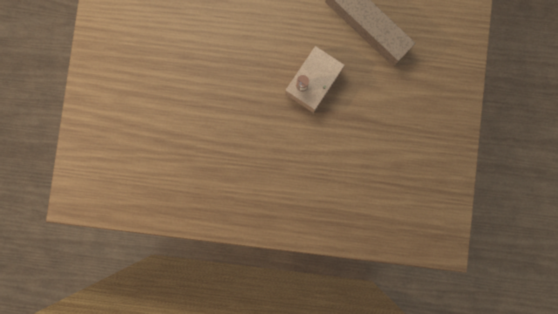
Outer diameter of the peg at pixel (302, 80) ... 2.2 centimetres
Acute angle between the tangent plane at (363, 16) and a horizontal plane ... 0°
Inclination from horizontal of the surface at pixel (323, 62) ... 0°
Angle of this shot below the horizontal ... 86°
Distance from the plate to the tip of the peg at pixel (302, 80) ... 4.1 centimetres
